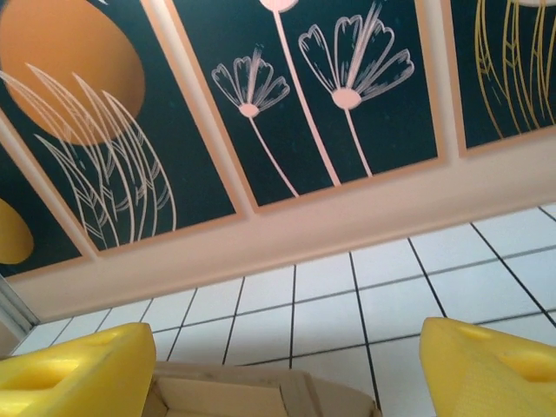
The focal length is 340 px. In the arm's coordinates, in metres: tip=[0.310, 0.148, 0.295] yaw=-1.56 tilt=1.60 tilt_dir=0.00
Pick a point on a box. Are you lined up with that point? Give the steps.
Box: at (186, 390)
Going straight down, the gripper lands: below the picture
Offset right in the picture: about -0.186 m
Offset up in the picture: about 0.186 m
Picture right, in the arm's axes = (cos(yaw), sin(yaw)) = (cos(-1.56), sin(-1.56)) = (0.011, -1.000)
Picture up, in the arm's axes = (-sin(yaw), cos(yaw)) = (1.000, 0.011)
Move = offset right * picture right + offset up * picture up = -0.186 * (0.011, -1.000) + 0.186 * (1.000, 0.011) = (0.184, 0.188) m
Target = tip + move = (0.310, 0.148) + (0.184, 0.188) = (0.494, 0.336) m
Distance to move = sqrt(0.184^2 + 0.188^2) = 0.263 m
Lined up (within 0.02 m)? 0.263 >= 0.02, so no
